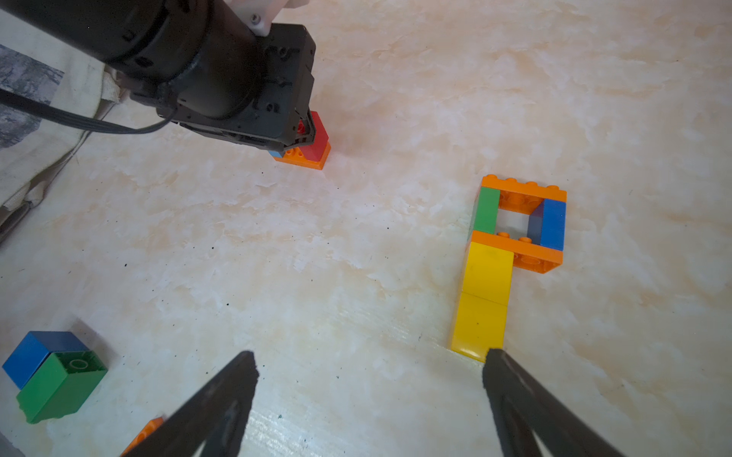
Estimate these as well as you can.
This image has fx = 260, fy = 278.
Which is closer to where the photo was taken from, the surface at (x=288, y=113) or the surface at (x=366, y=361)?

the surface at (x=288, y=113)

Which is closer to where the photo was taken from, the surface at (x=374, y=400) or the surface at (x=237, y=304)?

the surface at (x=374, y=400)

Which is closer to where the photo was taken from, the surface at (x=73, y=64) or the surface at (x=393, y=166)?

the surface at (x=393, y=166)

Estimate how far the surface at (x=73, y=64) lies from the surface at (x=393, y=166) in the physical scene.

roughly 19.6 inches

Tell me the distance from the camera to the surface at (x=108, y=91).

roughly 15.2 inches

